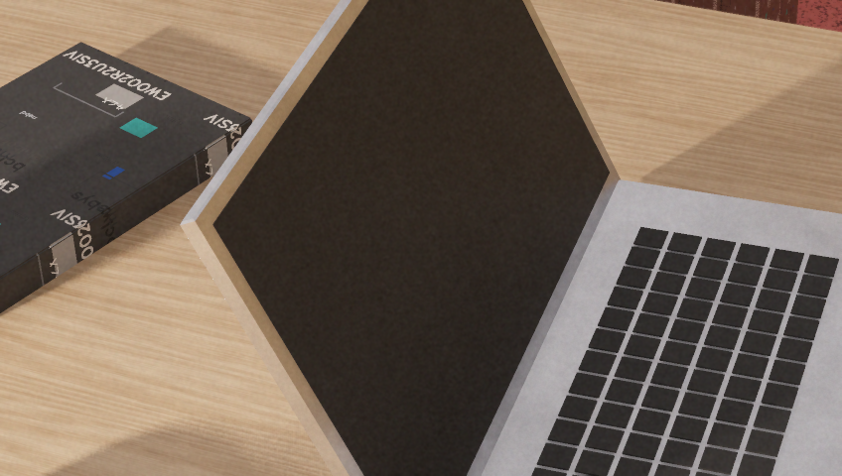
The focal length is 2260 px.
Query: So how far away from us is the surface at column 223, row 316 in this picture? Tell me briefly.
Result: 123.0 centimeters from the camera.
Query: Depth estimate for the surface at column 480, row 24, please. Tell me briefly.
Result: Around 119.6 centimeters.
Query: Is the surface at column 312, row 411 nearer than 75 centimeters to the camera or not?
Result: No.
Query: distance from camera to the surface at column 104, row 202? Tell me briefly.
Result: The depth is 128.4 centimeters.
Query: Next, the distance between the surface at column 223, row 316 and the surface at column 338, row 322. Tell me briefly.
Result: approx 22.1 centimeters
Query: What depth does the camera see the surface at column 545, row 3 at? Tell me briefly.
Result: It's roughly 149.1 centimeters from the lens.
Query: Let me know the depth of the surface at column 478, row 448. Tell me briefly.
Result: Close to 110.2 centimeters.
